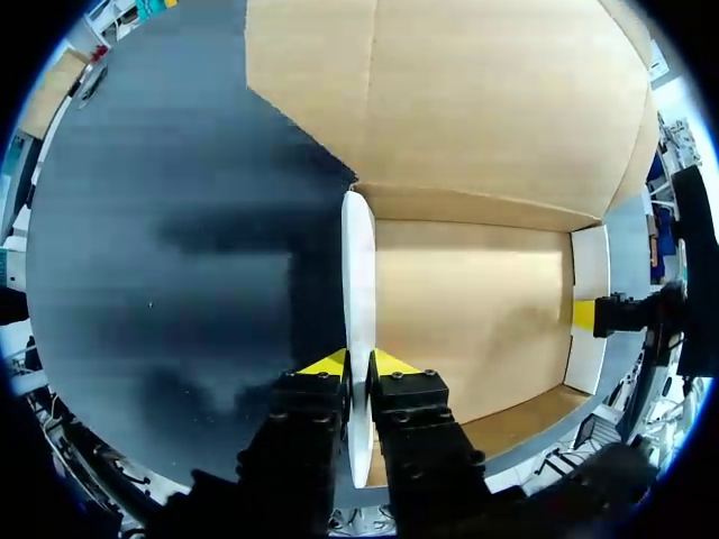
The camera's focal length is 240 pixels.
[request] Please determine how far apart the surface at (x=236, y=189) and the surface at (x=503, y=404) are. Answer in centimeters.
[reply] ~22.2 centimeters
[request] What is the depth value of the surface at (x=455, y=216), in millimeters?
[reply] ~122 millimeters
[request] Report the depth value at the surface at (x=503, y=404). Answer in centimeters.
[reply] ~12.5 centimeters
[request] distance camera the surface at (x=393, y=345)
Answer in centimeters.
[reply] ~12.4 centimeters
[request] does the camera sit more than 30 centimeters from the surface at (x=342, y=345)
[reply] no
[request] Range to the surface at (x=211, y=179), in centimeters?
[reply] ~11.2 centimeters
